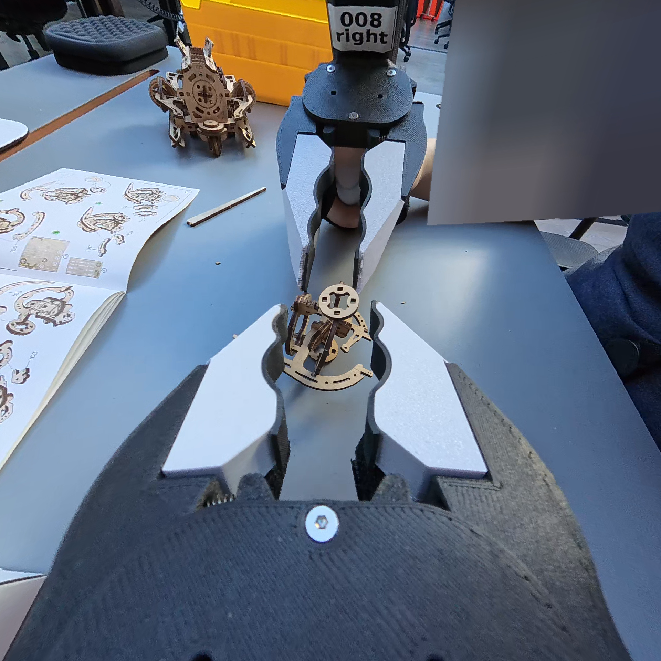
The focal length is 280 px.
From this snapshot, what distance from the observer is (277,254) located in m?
0.250

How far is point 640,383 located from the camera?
20.4cm

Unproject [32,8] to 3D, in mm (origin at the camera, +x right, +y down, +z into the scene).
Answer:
(-1771, -1914, 1646)

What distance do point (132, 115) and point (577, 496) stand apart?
604 mm

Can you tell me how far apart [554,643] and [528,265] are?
316mm

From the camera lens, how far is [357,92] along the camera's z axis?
7.15 inches

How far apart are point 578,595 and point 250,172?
0.384 m

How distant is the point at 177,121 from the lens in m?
0.315

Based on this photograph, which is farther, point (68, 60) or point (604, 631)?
point (68, 60)

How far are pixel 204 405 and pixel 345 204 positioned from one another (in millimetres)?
210

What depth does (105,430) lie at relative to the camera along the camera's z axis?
153 mm

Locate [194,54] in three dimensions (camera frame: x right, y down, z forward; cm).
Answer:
(-14.8, -30.1, 30.3)

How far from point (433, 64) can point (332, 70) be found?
5.099 m

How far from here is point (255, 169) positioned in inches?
12.99

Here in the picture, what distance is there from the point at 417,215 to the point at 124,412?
12.51 inches

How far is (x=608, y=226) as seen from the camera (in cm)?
172.8

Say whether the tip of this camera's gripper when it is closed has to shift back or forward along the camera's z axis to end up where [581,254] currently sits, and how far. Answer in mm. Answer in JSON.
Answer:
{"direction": "forward", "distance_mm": 322}

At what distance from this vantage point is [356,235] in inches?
10.98

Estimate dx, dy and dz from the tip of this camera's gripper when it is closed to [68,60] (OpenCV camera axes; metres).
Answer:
(-0.411, -0.410, 0.283)

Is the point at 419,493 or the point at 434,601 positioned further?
the point at 419,493

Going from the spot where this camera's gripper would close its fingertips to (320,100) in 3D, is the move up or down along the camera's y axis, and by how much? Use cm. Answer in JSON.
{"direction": "up", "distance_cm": 13.6}

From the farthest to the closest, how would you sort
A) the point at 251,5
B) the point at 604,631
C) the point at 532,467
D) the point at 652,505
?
the point at 251,5
the point at 652,505
the point at 532,467
the point at 604,631

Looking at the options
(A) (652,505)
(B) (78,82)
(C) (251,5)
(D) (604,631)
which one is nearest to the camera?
(D) (604,631)

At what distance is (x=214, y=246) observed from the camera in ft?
0.809

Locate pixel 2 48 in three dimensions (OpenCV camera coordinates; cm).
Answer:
(-254.5, -219.0, 215.0)

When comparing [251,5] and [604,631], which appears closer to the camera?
[604,631]

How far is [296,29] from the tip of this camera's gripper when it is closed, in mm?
451
